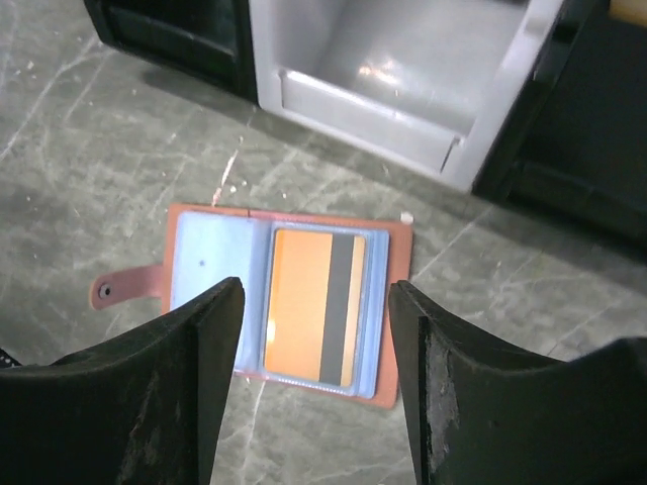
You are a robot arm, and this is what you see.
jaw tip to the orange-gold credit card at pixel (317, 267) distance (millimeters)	80
